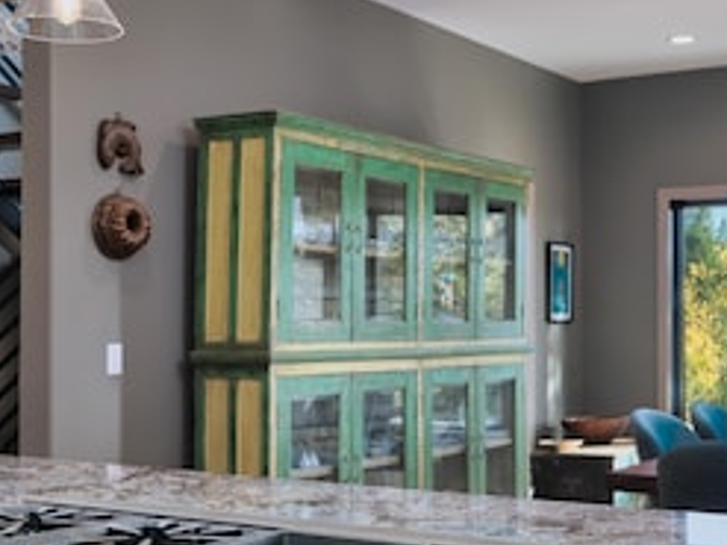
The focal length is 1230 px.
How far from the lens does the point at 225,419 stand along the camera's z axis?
425cm

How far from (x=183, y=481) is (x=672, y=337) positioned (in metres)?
5.28

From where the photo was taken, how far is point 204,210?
4405 mm

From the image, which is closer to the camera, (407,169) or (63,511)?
(63,511)

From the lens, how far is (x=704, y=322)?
7.20m

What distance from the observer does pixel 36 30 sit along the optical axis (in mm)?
2304

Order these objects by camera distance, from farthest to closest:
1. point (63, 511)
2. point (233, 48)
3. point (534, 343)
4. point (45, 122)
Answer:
point (534, 343) > point (233, 48) > point (45, 122) > point (63, 511)

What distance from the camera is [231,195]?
14.2 feet

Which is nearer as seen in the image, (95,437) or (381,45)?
(95,437)

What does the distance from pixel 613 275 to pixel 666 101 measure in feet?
3.53

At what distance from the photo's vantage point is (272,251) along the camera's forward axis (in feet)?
13.6

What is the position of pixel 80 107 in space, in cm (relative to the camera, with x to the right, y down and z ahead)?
(-92, -54, 402)

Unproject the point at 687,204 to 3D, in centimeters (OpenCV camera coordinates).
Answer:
(191, -40, 727)

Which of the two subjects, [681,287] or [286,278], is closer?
[286,278]

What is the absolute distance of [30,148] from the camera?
3951mm

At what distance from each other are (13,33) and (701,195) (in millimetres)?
5390

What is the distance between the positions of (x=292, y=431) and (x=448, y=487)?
118cm

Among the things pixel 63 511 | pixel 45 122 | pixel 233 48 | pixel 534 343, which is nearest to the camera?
pixel 63 511

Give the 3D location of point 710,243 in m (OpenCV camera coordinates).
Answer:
(2.04, -0.17, 7.24)

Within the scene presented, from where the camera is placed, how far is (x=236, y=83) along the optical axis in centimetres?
473

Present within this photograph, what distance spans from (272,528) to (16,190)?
4.51 m

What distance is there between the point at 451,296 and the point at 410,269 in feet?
1.33

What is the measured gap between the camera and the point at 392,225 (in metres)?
4.82
